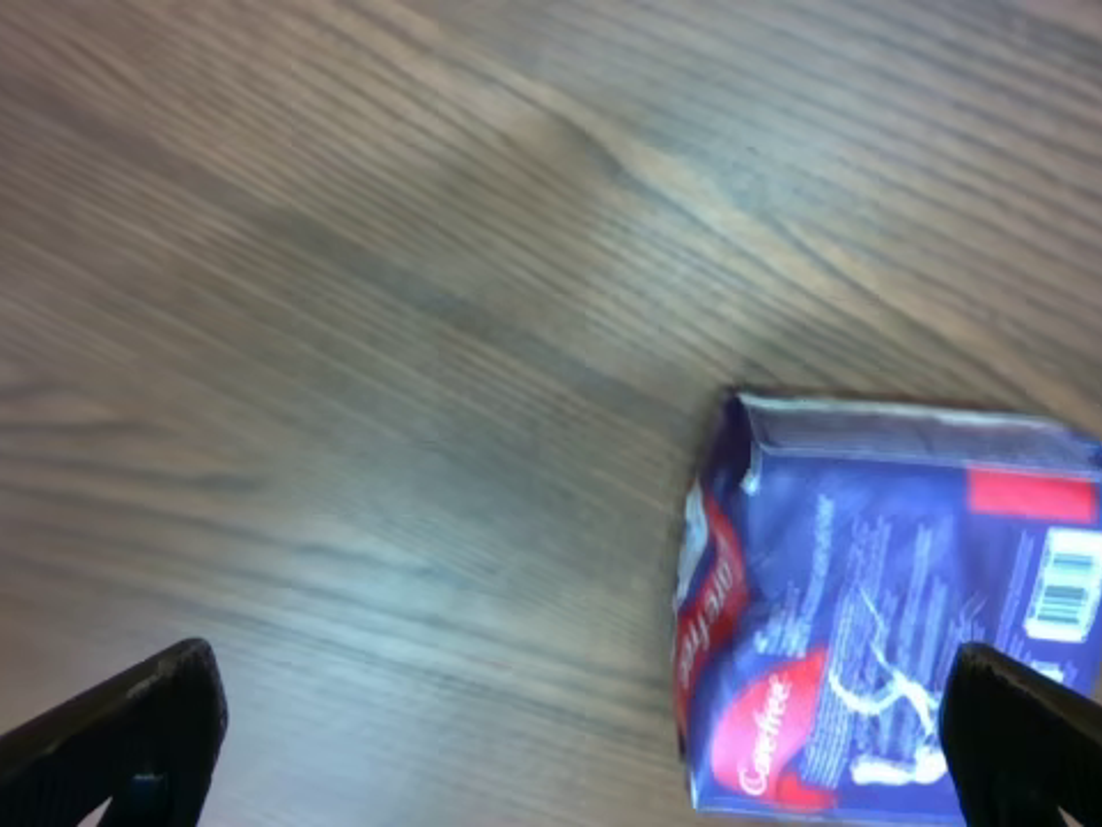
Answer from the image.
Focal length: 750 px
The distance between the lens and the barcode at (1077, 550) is 20.8 centimetres.
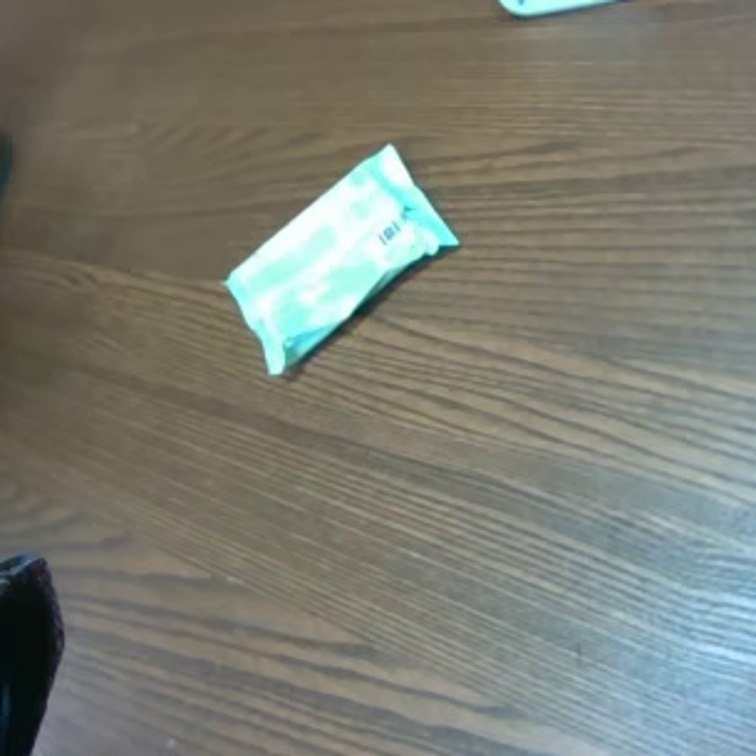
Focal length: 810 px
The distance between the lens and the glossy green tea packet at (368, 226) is 46.3 centimetres.
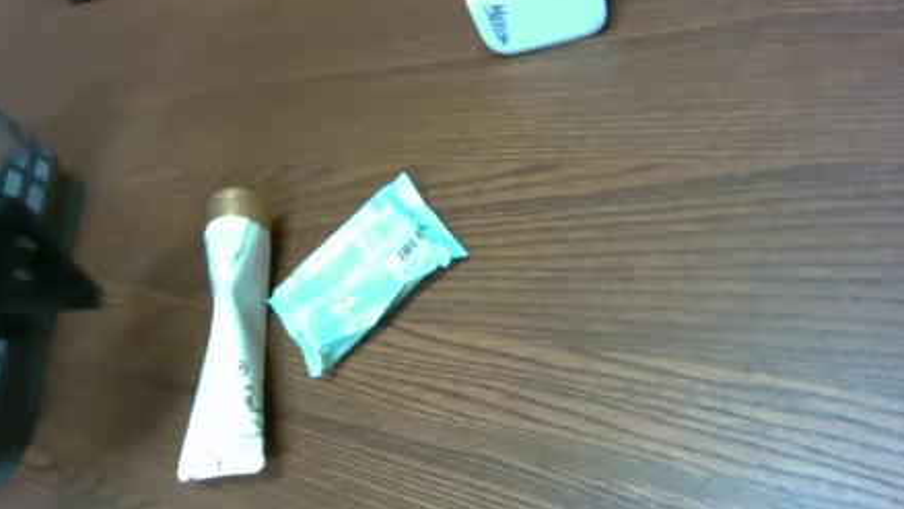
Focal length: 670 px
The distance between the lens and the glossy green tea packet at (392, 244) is 44.2 centimetres.
